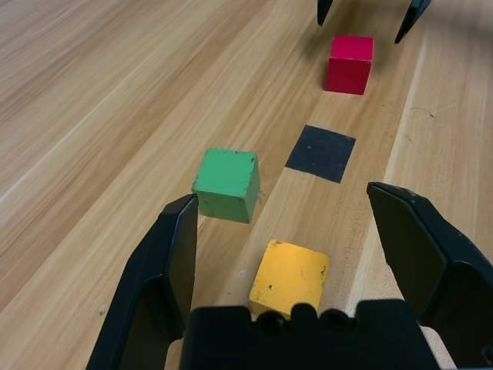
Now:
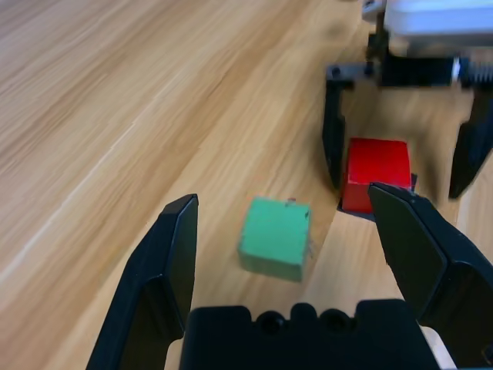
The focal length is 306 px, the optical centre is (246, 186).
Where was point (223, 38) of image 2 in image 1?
[194, 26]
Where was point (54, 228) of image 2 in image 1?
[27, 184]
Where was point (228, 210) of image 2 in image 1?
[190, 167]
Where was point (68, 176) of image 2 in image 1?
[43, 140]
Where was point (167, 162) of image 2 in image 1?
[137, 128]
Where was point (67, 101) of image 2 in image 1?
[44, 76]
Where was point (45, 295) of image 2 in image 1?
[15, 239]
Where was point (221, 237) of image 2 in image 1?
[182, 189]
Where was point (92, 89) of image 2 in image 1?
[69, 67]
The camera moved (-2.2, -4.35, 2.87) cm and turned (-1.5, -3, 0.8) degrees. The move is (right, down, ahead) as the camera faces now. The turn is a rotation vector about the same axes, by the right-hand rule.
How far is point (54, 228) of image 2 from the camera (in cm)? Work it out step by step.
In image 1: (27, 184)
Lens distortion: small
Without the rotation = (27, 184) rotated by (1.5, 3, -0.8) degrees = (50, 179)
Disparity in y = 179 − 228 = -49 px
Pixels from centre = 179 − 186 = -7 px
Depth = (focal length × move down − pixels from centre × move ahead) / disparity = (306 × (-4.35) − (-7) × 2.87) / (-49) = (-1331.1 − (-20.09)) / (-49) = -1311.01 / (-49) = 26.8 cm
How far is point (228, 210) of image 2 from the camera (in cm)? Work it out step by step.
In image 1: (190, 167)
Lens distortion: small
Without the rotation = (190, 167) rotated by (1.5, 3, -0.8) degrees = (206, 160)
Disparity in y = 160 − 210 = -50 px
Pixels from centre = 160 − 186 = -26 px
Depth = (focal length × move down − pixels from centre × move ahead) / disparity = (306 × (-4.35) − (-26) × 2.87) / (-50) = (-1331.1 − (-74.62)) / (-50) = -1256.48 / (-50) = 25.1 cm
